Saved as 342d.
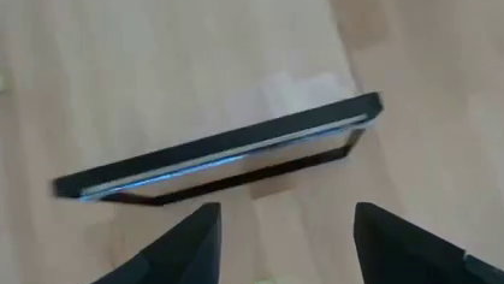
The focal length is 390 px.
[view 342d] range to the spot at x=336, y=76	264 millimetres
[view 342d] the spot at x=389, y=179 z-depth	389 millimetres
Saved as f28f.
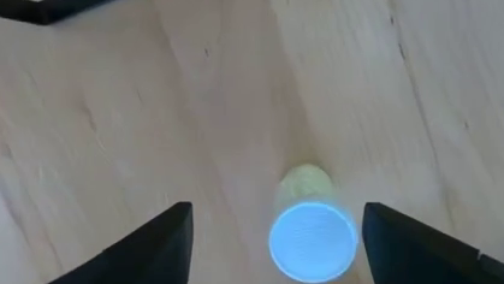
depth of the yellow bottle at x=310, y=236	118 millimetres
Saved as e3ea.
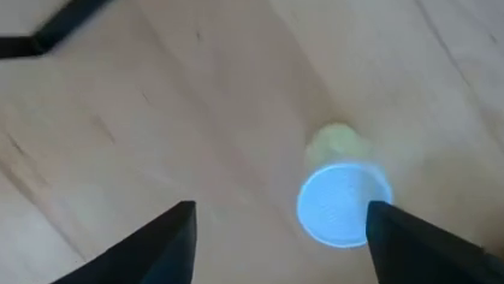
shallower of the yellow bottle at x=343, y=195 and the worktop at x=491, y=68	the yellow bottle
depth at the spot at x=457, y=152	162 millimetres
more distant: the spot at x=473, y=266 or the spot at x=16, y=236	the spot at x=16, y=236
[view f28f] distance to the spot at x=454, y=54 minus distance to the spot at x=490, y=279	98 millimetres
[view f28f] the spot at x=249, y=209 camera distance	182 millimetres
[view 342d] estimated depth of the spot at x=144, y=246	402 millimetres
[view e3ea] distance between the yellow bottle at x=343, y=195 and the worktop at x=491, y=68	90 millimetres
